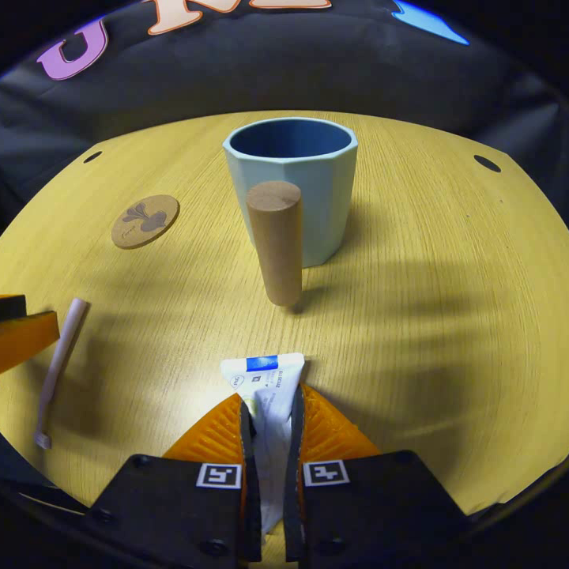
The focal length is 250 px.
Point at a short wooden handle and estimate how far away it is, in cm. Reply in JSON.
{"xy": [274, 196], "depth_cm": 9.3}
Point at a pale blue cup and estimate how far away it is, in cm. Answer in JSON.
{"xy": [292, 148], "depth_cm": 16.6}
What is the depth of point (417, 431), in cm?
12.0
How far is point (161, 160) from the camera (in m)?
0.327
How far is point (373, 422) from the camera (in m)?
0.130
